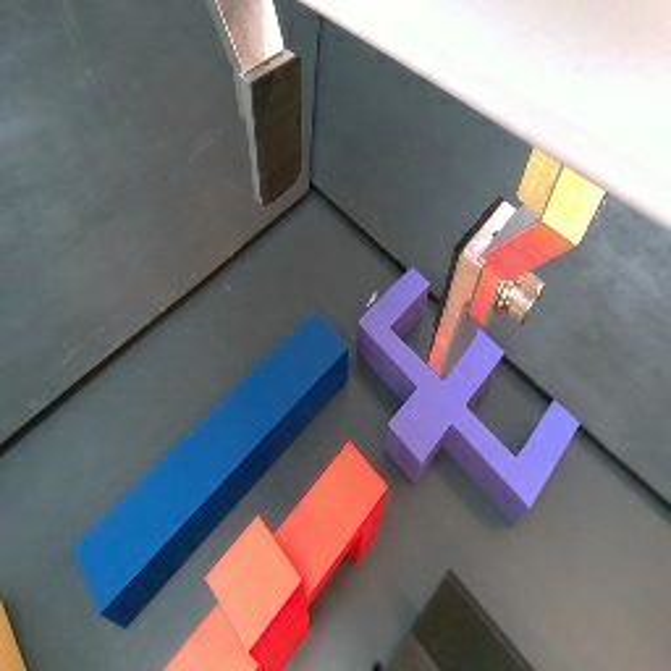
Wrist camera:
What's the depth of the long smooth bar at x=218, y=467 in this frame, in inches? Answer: 10.4 in
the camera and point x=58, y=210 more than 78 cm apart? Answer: No
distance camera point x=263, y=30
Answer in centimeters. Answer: 13.3 cm
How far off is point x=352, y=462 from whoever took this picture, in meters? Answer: 0.234 m
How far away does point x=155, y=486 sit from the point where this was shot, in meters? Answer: 0.259 m
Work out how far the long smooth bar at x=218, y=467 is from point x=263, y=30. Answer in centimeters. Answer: 19.7 cm
